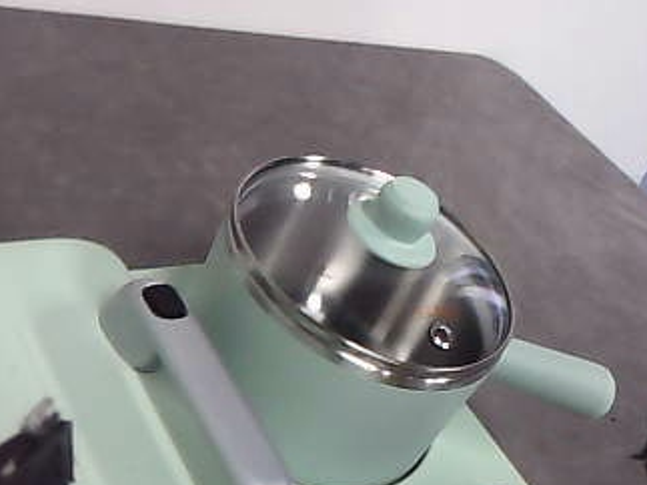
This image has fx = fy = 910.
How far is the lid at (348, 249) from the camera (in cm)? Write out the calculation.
True size: about 15.5 cm
Edges: (246, 181), (499, 350)
Size in the image = sqrt((499 - 246)^2 + (350 - 181)^2) = 304 px
Depth = focal length * true size / size in the image = 910 * 15.5 / 304 = 46.4 cm
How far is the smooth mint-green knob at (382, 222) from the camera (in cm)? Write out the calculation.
True size: about 4.2 cm
Edges: (349, 222), (435, 222)
Size in the image = 435 - 349 = 86 px
Depth = focal length * true size / size in the image = 910 * 4.2 / 86 = 44.4 cm
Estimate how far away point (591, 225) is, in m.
0.946
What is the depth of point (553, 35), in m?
1.277
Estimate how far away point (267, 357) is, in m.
0.411
